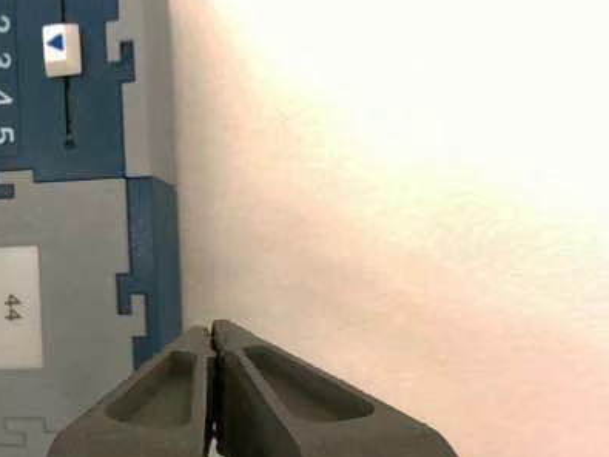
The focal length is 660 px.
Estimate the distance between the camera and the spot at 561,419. Maybe 0.349 m.
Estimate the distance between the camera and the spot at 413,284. Maybe 0.345 m.
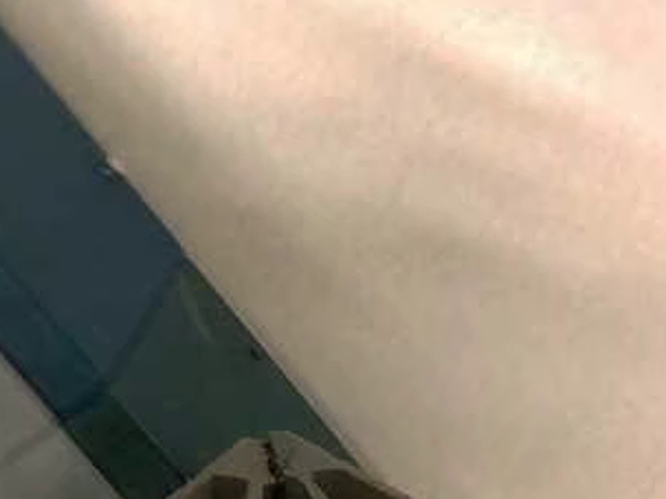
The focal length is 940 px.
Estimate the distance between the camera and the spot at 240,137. Maybe 0.208 m.
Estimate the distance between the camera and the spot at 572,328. Maybe 0.219 m.
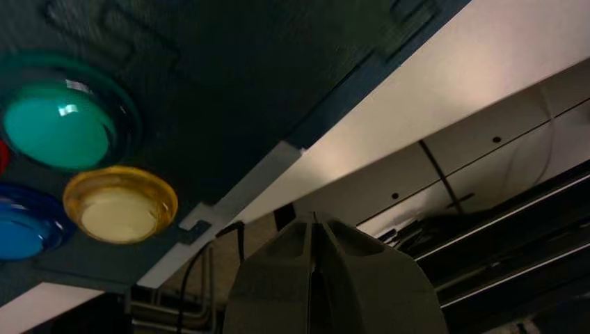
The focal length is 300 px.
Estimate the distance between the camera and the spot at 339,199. Maybe 0.495 m.
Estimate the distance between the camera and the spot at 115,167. Maybe 0.091 m.
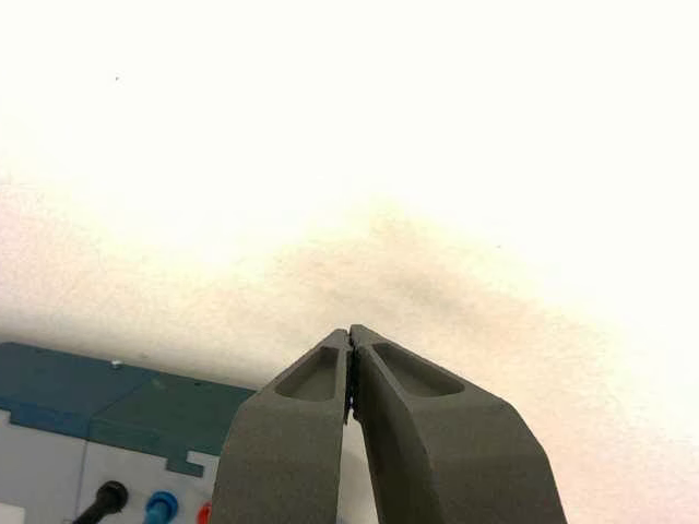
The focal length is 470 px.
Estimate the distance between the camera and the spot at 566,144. Maybe 0.276 m.
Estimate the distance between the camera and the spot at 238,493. Maybe 0.068 m.
